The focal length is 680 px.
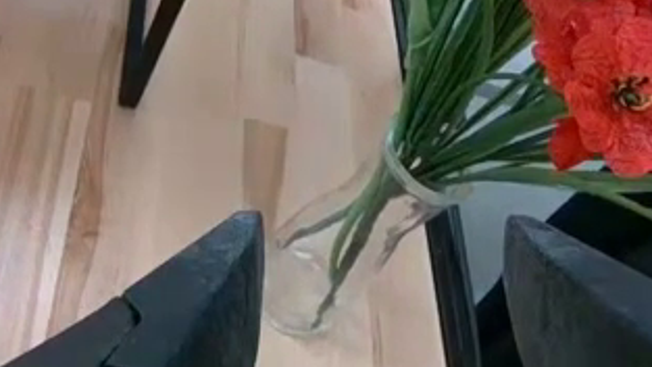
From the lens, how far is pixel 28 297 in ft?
1.057

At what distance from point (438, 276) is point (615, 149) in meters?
0.302

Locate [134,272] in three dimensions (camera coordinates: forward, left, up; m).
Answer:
(0.354, 0.099, -0.045)

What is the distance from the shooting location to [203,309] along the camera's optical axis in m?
0.073

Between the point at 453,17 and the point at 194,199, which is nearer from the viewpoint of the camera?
the point at 453,17

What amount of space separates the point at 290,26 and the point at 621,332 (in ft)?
1.501

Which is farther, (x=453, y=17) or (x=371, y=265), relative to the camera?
(x=371, y=265)

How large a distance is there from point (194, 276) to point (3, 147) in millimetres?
314

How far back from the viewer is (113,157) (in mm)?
380

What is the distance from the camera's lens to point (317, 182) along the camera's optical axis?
44.1cm

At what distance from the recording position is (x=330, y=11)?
0.538 metres

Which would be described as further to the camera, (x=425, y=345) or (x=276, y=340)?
(x=425, y=345)

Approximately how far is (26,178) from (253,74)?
17.1 centimetres

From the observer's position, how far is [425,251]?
0.455m

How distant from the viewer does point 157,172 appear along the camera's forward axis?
38.9cm

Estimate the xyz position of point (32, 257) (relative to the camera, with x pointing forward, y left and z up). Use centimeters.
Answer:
(33.2, 14.3, -3.6)

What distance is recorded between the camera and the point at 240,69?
1.508ft
